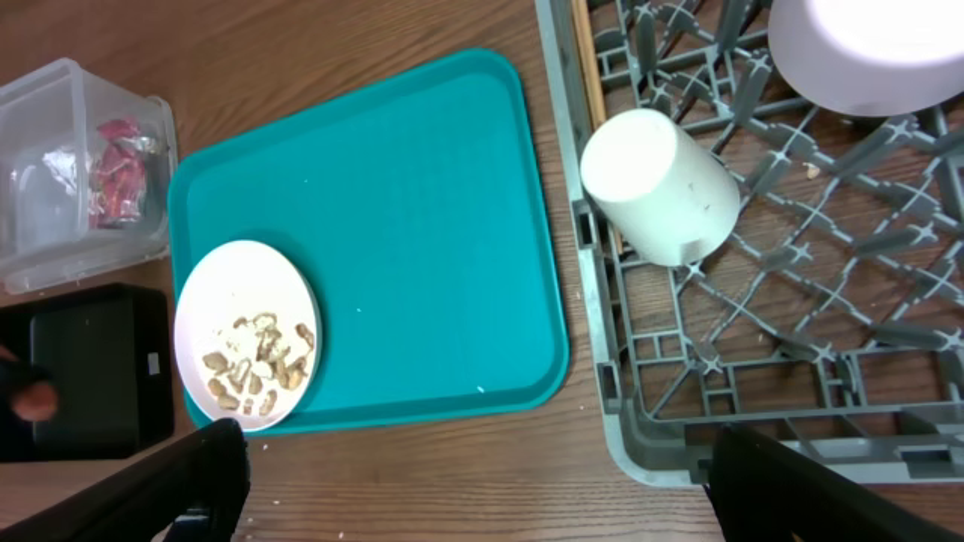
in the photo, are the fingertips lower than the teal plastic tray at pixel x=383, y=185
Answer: Yes.
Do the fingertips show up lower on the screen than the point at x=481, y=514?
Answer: No.
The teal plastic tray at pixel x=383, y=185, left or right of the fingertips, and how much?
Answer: My estimate is 9.0 centimeters to the left.
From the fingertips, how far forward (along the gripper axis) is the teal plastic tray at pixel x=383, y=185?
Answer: That'd be 37.0 centimeters.
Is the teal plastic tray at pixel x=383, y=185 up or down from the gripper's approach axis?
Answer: You'd move down.
